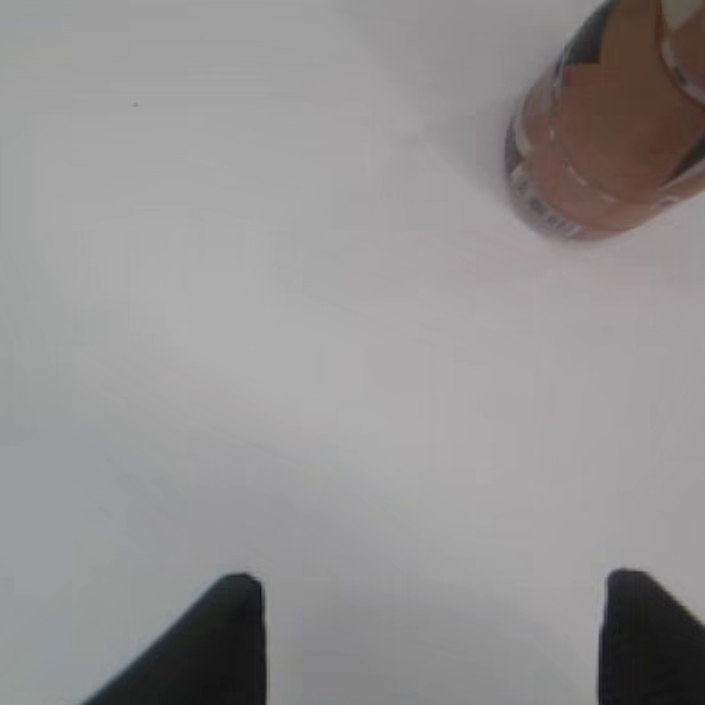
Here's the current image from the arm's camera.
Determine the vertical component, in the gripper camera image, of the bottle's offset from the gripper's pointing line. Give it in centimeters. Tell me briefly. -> Jog 7 cm up.
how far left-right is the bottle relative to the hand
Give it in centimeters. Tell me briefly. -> Roughly 5 cm right for the bottle.
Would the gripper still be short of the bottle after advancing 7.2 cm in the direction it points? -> yes
